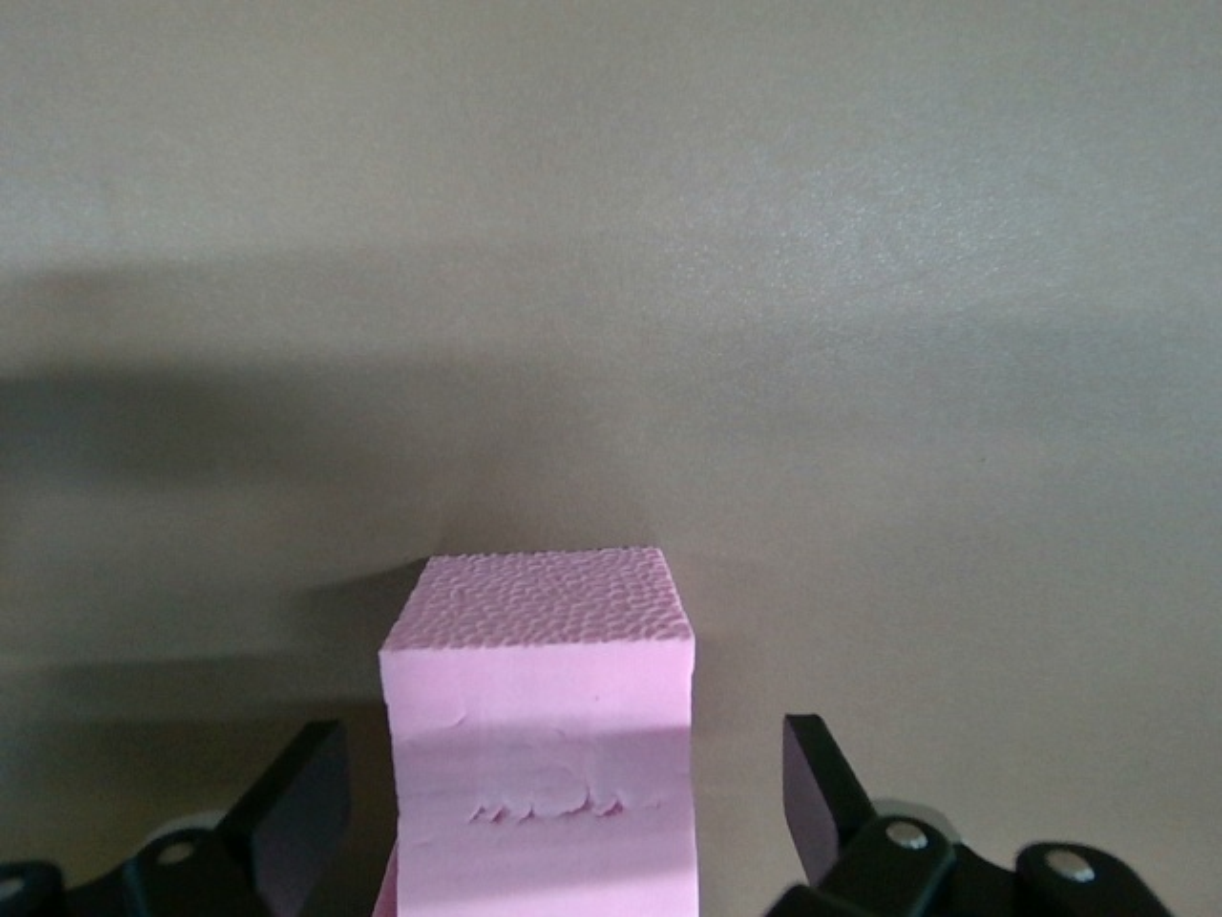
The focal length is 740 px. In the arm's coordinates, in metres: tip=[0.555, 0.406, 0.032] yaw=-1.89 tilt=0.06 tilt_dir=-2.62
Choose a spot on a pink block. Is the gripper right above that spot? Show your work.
Pink block: pixel (543, 726)
Going straight down, the gripper lands at: (566, 730)
Offset right in the picture: about -0.004 m
Offset up in the picture: about 0.016 m
Picture right, in the arm's axes = (cos(yaw), sin(yaw)) = (cos(-1.89), sin(-1.89)) = (-0.314, -0.949)
Picture up, in the arm's axes = (-sin(yaw), cos(yaw)) = (0.949, -0.314)
Move = offset right * picture right + offset up * picture up = -0.004 * (-0.314, -0.949) + 0.016 * (0.949, -0.314) = (0.016, -0.001) m
New position = tip + move = (0.555, 0.406) + (0.016, -0.001) = (0.571, 0.405) m
Distance to move = sqrt(0.016^2 + (-0.001)^2) = 0.016 m
Lined up (within 0.02 m)? 0.016 < 0.02, so yes
